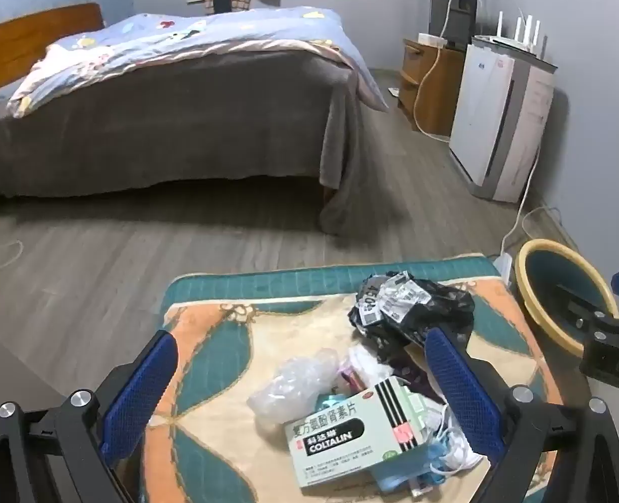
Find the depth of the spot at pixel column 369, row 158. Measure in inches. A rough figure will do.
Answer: 50 inches
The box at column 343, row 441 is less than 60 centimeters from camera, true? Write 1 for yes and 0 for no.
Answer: 1
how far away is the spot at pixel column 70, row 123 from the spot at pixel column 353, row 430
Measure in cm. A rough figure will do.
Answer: 113 centimeters
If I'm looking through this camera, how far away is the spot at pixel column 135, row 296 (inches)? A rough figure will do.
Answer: 27 inches
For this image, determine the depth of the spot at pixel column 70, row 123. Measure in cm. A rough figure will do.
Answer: 73 centimeters
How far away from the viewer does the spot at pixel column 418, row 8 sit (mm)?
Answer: 2236 millimeters
